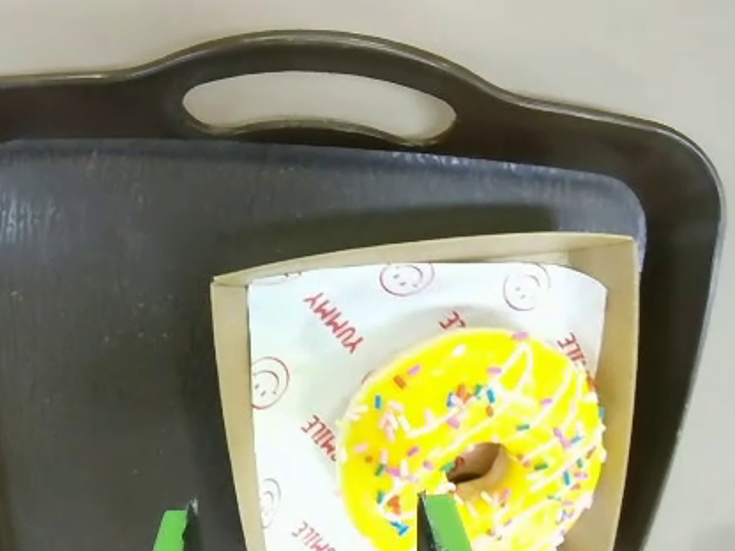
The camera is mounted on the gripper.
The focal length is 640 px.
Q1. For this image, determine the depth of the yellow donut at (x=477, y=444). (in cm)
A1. 19.6 centimeters.

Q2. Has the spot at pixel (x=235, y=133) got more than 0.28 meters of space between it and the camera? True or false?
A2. false

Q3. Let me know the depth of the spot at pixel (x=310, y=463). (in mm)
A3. Maybe 223 millimeters.

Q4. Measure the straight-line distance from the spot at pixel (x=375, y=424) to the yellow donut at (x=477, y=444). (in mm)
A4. They're about 34 millimeters apart.

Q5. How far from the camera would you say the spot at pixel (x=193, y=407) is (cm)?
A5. The depth is 22.4 centimeters.

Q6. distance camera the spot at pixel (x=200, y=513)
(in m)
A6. 0.232 meters, roughly.

